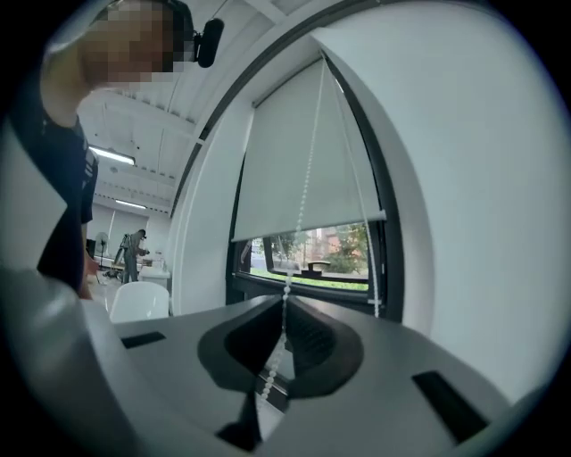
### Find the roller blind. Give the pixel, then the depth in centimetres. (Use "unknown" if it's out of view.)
<303, 161>, 46.1 centimetres

